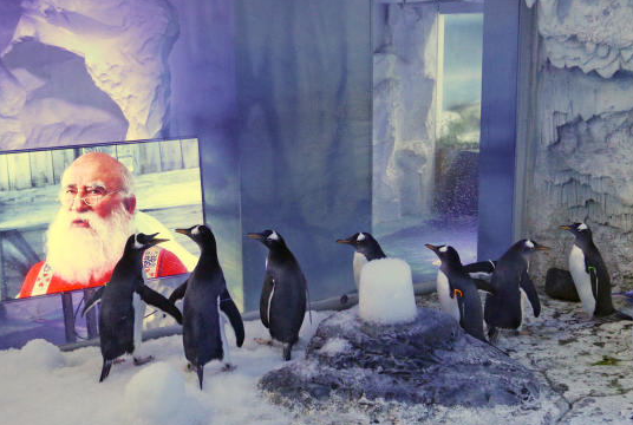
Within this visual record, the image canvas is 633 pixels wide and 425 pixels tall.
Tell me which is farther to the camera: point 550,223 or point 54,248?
point 550,223

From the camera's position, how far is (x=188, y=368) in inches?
170

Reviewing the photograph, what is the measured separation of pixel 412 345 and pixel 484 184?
2.21 meters

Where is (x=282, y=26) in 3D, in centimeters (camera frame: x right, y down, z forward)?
(-20, -112, 518)

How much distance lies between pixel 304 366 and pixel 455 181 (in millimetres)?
2479

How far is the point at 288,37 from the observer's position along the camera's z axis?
522 centimetres

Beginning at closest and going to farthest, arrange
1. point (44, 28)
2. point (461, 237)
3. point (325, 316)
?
1. point (44, 28)
2. point (325, 316)
3. point (461, 237)

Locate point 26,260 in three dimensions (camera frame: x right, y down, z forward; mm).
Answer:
(-1562, 261, 4569)

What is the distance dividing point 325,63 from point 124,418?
2734mm

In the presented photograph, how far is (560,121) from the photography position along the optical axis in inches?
231

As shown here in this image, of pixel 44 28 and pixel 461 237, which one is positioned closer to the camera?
pixel 44 28

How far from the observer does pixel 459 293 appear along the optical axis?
4.79 meters

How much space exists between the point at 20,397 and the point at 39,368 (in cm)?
34

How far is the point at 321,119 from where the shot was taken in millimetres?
5501

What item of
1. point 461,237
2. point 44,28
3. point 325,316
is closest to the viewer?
point 44,28

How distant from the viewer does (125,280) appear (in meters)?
4.38

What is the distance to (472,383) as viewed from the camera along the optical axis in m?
3.98

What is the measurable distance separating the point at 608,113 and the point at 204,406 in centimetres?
345

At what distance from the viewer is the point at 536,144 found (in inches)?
238

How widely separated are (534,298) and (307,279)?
1485mm

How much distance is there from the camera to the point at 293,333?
4520 mm

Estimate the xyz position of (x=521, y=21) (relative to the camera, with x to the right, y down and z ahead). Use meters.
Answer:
(1.41, -1.31, 5.85)
